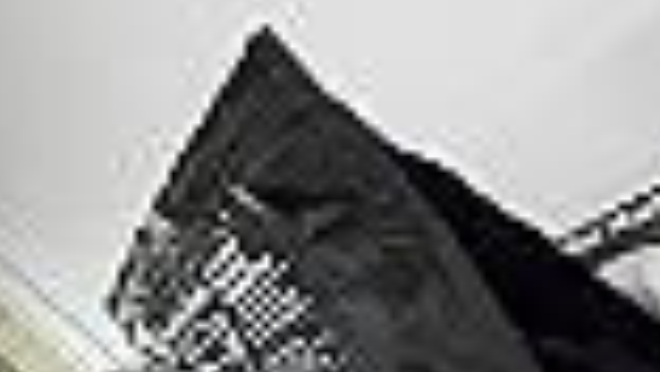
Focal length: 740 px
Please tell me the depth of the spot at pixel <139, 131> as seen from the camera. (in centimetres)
From where the picture was taken, the spot at pixel <139, 131> is about 98.6 cm away.
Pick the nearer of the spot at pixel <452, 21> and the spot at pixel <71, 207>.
Between the spot at pixel <452, 21> and the spot at pixel <71, 207>, the one that comes first in depth is the spot at pixel <452, 21>.
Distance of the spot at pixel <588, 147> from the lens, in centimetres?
The depth at the spot at pixel <588, 147> is 65.9 cm.
